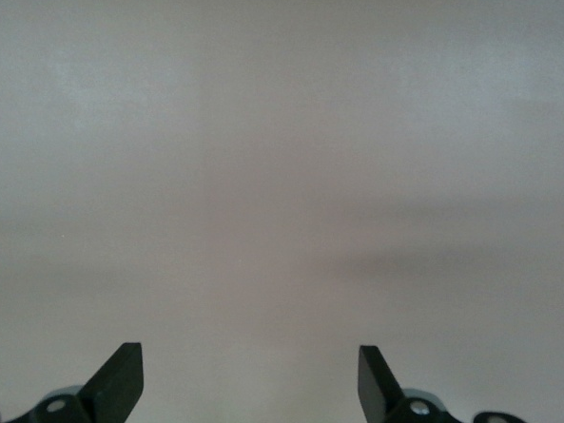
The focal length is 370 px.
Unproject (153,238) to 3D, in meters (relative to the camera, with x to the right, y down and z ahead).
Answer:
(-0.202, 0.042, 0.574)

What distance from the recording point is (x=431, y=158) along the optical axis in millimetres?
568

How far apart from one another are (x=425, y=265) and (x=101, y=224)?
0.522 metres

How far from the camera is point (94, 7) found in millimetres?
505

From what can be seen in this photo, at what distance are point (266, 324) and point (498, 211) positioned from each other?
41.9cm

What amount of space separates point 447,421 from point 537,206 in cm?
61.3

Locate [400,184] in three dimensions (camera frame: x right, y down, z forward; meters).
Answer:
(0.185, -0.041, 0.574)

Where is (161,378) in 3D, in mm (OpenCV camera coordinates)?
(-209, 290, 625)

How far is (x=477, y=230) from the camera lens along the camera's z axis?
59.4 cm

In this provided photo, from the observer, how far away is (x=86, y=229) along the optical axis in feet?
1.860

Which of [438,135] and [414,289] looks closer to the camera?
[438,135]

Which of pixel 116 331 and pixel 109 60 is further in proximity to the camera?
pixel 116 331

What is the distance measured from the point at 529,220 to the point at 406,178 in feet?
0.716

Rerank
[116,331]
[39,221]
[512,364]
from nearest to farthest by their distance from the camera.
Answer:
1. [39,221]
2. [116,331]
3. [512,364]

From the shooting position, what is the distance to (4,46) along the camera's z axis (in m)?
0.510

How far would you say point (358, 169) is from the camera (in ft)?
1.860

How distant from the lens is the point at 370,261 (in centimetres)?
59.7

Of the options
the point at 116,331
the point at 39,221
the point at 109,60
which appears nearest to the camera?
the point at 109,60

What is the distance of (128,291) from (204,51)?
38.9 centimetres

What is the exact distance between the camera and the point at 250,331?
0.613 m

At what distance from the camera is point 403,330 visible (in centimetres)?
62.5

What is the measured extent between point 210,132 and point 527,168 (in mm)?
494

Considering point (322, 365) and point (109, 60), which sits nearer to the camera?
point (109, 60)
